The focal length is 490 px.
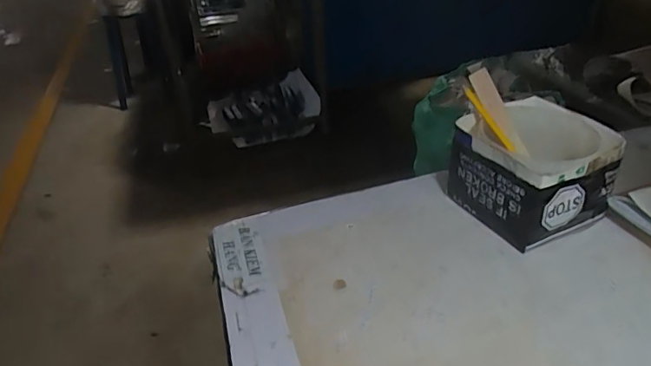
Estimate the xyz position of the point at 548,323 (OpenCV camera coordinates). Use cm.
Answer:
(20.4, 12.8, 44.4)

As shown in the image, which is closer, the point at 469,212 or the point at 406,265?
the point at 406,265

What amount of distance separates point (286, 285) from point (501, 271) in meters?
0.221

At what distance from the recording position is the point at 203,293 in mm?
1788

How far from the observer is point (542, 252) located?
515 millimetres

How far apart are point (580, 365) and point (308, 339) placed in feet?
0.759

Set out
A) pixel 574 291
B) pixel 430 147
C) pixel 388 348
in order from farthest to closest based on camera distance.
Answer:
pixel 430 147 → pixel 574 291 → pixel 388 348

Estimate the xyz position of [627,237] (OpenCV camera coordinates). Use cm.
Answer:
(32.2, 5.8, 51.7)

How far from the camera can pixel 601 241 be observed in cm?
52.0

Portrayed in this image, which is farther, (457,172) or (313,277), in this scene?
(457,172)

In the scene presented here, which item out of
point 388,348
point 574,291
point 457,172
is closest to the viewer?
point 388,348

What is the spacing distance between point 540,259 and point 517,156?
11.4cm

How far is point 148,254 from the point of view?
1910 millimetres

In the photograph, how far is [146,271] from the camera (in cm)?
191.2

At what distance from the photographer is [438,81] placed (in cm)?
136.4

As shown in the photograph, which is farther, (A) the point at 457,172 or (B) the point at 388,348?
(A) the point at 457,172

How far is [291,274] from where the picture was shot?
1.672 ft

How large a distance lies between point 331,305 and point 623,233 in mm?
325

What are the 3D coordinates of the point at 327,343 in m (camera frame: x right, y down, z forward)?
(0.002, 0.143, 0.432)

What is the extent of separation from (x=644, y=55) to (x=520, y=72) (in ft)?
1.161

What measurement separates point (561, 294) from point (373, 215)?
21.2cm

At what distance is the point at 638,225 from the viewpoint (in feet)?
1.613

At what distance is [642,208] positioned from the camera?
487mm
